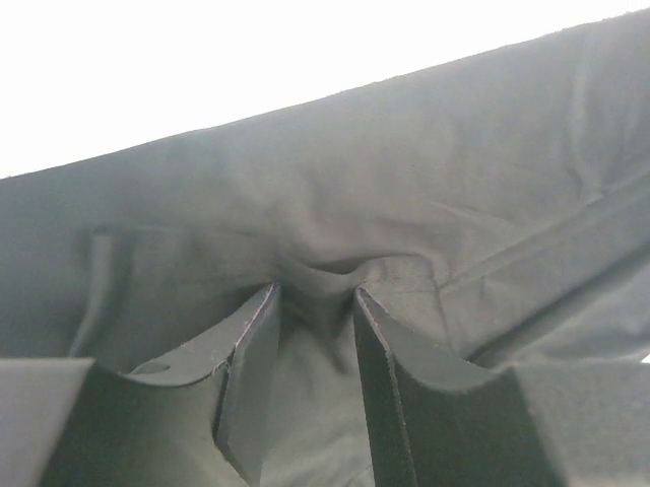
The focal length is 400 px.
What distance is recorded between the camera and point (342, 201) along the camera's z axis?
0.167 meters

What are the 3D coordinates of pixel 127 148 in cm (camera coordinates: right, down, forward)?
(-6.3, -3.3, 13.3)

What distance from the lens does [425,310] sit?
0.190 m

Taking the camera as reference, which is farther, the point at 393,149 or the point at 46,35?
the point at 393,149

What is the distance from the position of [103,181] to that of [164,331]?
5.8cm

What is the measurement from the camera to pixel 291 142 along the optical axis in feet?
0.499

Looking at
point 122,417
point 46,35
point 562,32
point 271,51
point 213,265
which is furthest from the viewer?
point 562,32

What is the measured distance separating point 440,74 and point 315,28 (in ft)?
0.205

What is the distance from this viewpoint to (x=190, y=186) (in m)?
0.142

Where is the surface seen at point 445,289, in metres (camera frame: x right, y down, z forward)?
(0.064, 0.021, 0.197)

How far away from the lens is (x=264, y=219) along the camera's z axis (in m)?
0.154

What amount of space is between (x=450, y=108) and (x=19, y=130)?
0.161 metres

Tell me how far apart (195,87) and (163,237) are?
55 mm

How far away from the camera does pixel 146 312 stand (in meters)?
0.148

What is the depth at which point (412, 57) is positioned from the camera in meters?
0.157

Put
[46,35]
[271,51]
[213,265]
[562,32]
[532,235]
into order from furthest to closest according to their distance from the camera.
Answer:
[532,235] → [562,32] → [213,265] → [271,51] → [46,35]

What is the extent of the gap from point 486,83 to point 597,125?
0.279 ft

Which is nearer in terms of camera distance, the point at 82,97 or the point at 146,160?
the point at 82,97

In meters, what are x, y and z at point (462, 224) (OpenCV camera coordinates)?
(0.072, -0.011, 0.197)

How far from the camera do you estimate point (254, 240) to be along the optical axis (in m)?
0.156

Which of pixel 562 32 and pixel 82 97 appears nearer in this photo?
pixel 82 97

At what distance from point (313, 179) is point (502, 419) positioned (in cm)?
13.0

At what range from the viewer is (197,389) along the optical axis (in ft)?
0.201
